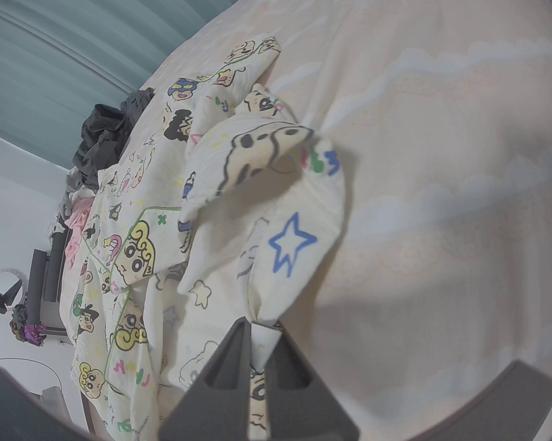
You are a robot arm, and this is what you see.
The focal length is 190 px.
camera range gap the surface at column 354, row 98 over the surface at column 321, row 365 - 0.9 in
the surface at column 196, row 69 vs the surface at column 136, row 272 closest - the surface at column 136, row 272
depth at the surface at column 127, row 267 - 4.3 in
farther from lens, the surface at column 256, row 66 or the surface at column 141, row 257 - the surface at column 256, row 66
